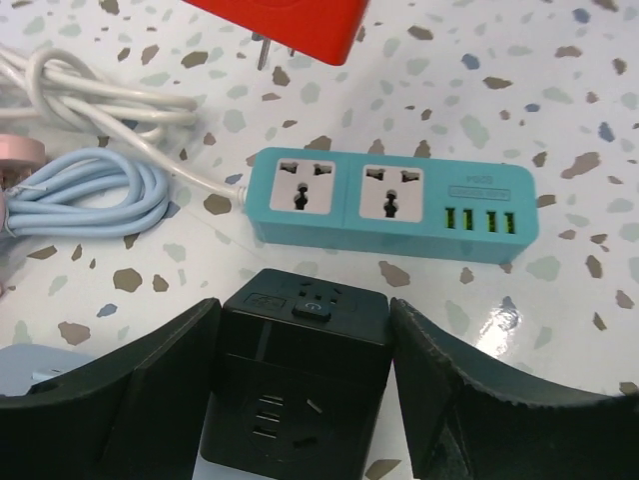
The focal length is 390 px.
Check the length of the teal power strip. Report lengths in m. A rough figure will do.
0.16 m

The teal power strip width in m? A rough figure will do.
0.05 m

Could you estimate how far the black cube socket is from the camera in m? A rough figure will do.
0.12 m

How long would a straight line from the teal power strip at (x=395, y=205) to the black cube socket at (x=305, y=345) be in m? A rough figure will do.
0.11 m

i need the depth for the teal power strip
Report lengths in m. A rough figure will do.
0.21 m

